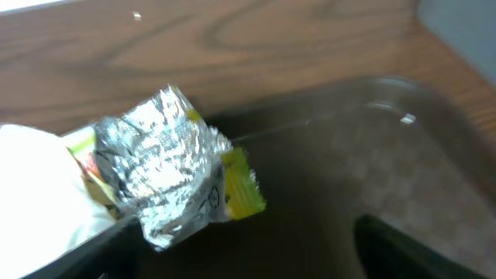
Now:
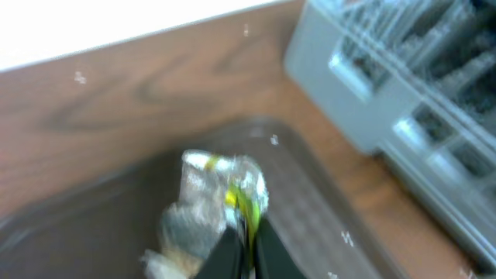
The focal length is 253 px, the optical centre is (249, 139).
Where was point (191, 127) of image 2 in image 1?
[273, 85]
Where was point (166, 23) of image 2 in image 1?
out of view
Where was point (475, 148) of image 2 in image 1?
out of view
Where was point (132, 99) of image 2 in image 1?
[195, 43]
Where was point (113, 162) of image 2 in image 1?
hidden
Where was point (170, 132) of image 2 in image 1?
[241, 89]
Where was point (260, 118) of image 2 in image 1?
[385, 80]
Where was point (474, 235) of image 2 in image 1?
out of view
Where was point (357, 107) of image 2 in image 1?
out of view
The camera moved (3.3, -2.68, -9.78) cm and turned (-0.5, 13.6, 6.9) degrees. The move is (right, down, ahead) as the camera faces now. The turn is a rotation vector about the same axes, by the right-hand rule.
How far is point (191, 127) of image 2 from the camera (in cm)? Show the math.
In image 1: (273, 85)
Lens distortion: small
With the camera's turn undone = (273, 85) rotated by (0.5, -13.6, -6.9) degrees = (206, 83)
Parallax in y = 83 − 127 = -44 px
Pixels from centre = 83 − 139 = -56 px
Depth = (focal length × move down − pixels from centre × move ahead) ÷ parallax = (253 × (-2.68) − (-56) × (-9.78)) ÷ (-44) = (-678.04 − 547.68) ÷ (-44) = -1225.72 ÷ (-44) = 27.9 cm
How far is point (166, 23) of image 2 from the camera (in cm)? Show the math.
In image 1: out of view, so can't triangulate
Estimated depth ≈ 35.4 cm
